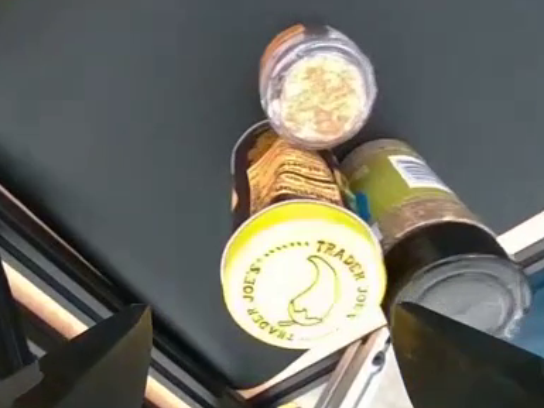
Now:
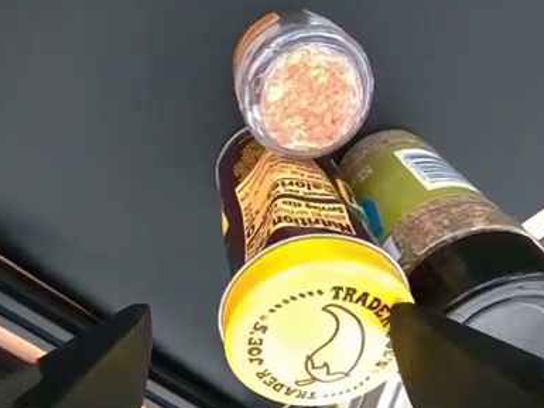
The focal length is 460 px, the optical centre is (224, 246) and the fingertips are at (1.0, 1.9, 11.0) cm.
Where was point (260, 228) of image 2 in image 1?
[265, 197]
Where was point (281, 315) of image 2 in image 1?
[273, 260]
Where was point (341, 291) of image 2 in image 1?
[323, 245]
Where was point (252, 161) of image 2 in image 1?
[265, 148]
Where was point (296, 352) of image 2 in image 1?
[281, 295]
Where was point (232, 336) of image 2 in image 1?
[231, 275]
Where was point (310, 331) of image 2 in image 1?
[294, 277]
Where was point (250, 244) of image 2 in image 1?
[255, 210]
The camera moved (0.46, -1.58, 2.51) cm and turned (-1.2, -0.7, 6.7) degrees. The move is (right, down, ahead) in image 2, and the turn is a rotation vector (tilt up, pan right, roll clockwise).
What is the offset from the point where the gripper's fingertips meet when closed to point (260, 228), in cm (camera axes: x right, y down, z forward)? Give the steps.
In image 1: (265, 197)
Lens distortion: small
With the camera's turn undone = (265, 197) rotated by (1.2, 0.7, -6.7) degrees = (264, 182)
Disparity in y = 182 - 228 = -46 px
Pixels from centre = 182 - 246 = -64 px
Depth = (focal length * move down - pixels from centre * move ahead) / disparity = (460 * (-1.58) - (-64) * 2.51) / (-46) = (-726.8 - (-160.64)) / (-46) = -566.16 / (-46) = 12.3 cm
Right of the camera = (x - centre x) * depth / focal length = (260 - 224) * 12.3 / 460 = 1.0 cm
Down from the camera = (y - centre y) * depth / focal length = (228 - 246) * 12.3 / 460 = -0.5 cm
Offset = (right, down, depth) - fingertips = (1.0, -0.5, 12.3) - (1.0, 1.9, 11.0) = (0.0, -2.4, 1.3) cm
Between the fingers? no
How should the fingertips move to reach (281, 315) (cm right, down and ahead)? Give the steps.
In image 1: (273, 260)
Lens distortion: small
With the camera's turn undone = (273, 260) rotated by (1.2, 0.7, -6.7) degrees = (279, 244)
Disparity in y = 244 - 315 = -71 px
Pixels from centre = 244 - 246 = -2 px
Depth = (focal length * move down - pixels from centre * move ahead) / disparity = (460 * (-1.58) - (-2) * 2.51) / (-71) = (-726.8 - (-5.02)) / (-71) = -721.78 / (-71) = 10.2 cm
Right of the camera = (x - centre x) * depth / focal length = (281 - 224) * 10.2 / 460 = 1.3 cm
Down from the camera = (y - centre y) * depth / focal length = (315 - 246) * 10.2 / 460 = 1.5 cm
Offset = (right, down, depth) - fingertips = (1.3, 1.5, 10.2) - (1.0, 1.9, 11.0) = (0.3, -0.4, -0.8) cm
Between the fingers? yes
